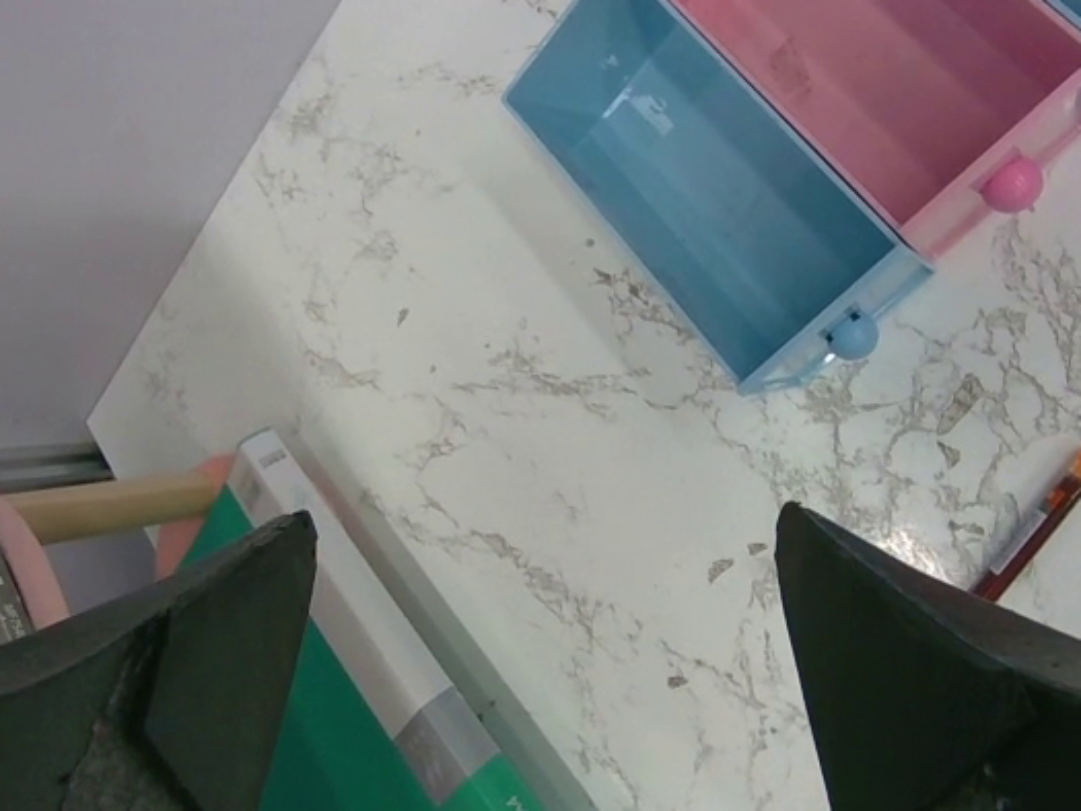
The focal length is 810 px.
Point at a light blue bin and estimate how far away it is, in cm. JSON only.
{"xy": [771, 256], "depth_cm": 35.6}
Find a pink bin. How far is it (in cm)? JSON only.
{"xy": [935, 81], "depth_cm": 31.9}
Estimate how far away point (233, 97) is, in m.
0.489
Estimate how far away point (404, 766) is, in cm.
42.7
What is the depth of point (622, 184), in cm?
39.1
